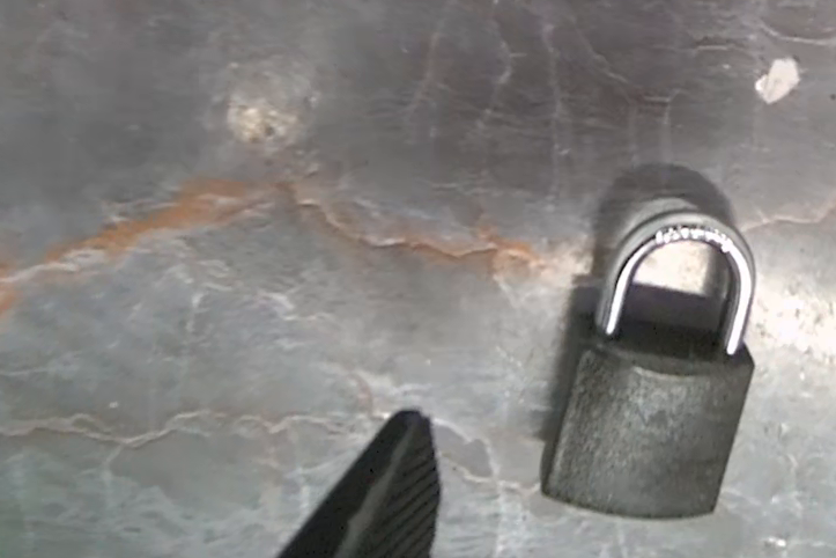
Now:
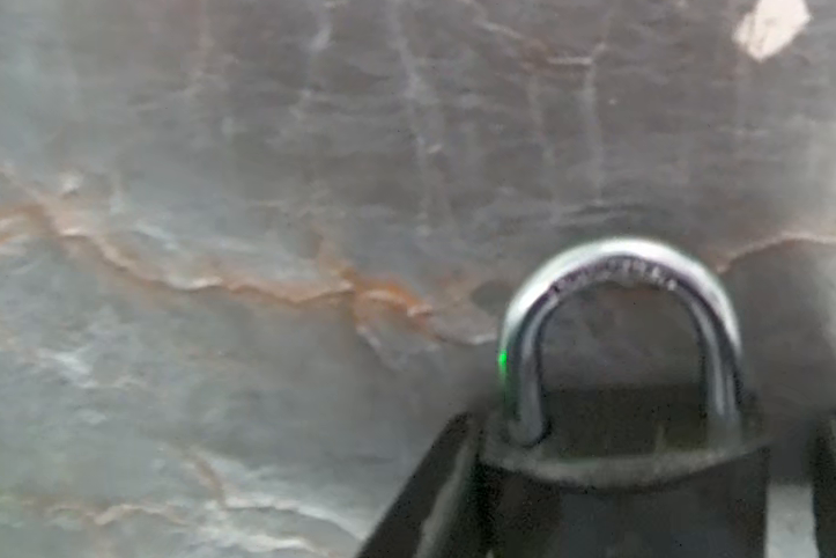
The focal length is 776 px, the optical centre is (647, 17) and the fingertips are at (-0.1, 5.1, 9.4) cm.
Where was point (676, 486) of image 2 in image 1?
[699, 379]
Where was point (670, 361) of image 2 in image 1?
[697, 304]
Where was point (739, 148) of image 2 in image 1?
[752, 159]
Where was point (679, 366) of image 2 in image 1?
[703, 307]
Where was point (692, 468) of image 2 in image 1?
[710, 370]
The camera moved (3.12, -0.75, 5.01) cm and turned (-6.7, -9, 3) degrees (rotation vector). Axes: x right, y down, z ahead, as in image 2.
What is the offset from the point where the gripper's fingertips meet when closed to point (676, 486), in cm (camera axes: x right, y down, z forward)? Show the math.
In image 1: (699, 379)
Lens distortion: small
Corrected for the turn = (699, 379) rotated by (6.7, 9, -3) degrees = (835, 275)
Shift in y = 275 - 486 = -211 px
Pixels from centre = 275 - 17 = 258 px
Depth = (focal length · move down - pixels from centre · move ahead) / shift = (776 · (-0.75) - 258 · 5.01) / (-211) = (-582 - 1292.58) / (-211) = -1874.58 / (-211) = 8.9 cm
Right of the camera ≈ 0.3 cm
Down from the camera ≈ 5.0 cm
Offset = (right, down, depth) - fingertips = (0.3, 5.0, 8.9) - (-0.1, 5.1, 9.4) = (0.4, -0.1, -0.5) cm
Between the fingers? yes
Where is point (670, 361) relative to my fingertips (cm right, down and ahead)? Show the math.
In image 1: (697, 304)
Lens distortion: small
Corrected for the turn = (697, 304) rotated by (6.7, 9, -3) degrees = (830, 204)
Shift in x = 830 - 670 = 160 px
Pixels from centre = 830 - 647 = 183 px
Depth = (focal length · move right - pixels from centre · move ahead) / shift = (776 · 3.12 - 183 · 5.01) / 160 = (2421.12 - 916.83) / 160 = 1504.29 / 160 = 9.4 cm
Right of the camera ≈ 0.3 cm
Down from the camera ≈ 3.9 cm
Offset = (right, down, depth) - fingertips = (0.3, 3.9, 9.4) - (-0.1, 5.1, 9.4) = (0.4, -1.2, 0.0) cm
Between the fingers? maybe
